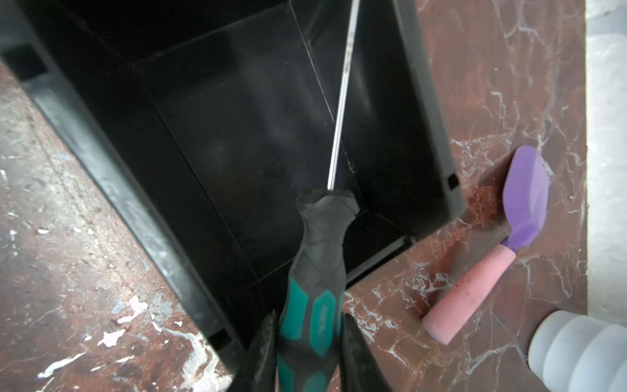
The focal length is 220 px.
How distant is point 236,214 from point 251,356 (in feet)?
0.30

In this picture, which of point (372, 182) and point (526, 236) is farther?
point (526, 236)

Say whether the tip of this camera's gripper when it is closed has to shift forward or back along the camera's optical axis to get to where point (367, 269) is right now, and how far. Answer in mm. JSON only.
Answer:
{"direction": "forward", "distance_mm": 37}

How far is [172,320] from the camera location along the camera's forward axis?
148 mm

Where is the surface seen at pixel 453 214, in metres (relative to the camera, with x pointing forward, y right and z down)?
(0.103, 0.069, 0.008)

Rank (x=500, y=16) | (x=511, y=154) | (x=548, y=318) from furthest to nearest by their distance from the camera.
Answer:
(x=548, y=318), (x=511, y=154), (x=500, y=16)

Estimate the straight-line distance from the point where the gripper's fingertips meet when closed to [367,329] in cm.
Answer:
13.6

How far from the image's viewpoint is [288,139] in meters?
0.15

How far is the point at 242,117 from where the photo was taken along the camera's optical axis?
14.1 centimetres

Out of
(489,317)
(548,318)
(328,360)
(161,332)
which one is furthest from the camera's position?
(548,318)

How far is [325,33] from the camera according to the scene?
13.2cm

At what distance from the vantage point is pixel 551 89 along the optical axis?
0.736 feet

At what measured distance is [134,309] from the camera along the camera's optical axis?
139 mm

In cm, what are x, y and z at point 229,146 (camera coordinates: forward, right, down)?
(14.1, -4.9, -3.0)

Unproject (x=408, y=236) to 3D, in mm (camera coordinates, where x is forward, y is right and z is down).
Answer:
(138, 64, 24)

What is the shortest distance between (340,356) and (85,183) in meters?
0.15

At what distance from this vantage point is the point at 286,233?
16.2cm

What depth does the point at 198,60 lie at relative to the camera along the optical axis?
0.422 feet

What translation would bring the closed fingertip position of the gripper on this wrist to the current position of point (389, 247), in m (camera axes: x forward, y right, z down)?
(0.041, 0.052, -0.021)

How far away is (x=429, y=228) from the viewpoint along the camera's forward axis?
4.76 inches

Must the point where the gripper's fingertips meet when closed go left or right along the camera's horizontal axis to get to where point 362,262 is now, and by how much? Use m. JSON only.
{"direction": "right", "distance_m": 0.035}

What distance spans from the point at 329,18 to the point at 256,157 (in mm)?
86

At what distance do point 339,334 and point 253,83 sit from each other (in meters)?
0.14

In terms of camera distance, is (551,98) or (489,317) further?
(489,317)

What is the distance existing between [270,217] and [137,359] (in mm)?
123

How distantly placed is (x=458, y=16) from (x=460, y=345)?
30.3cm

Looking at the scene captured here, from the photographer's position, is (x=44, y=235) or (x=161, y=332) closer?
(x=44, y=235)
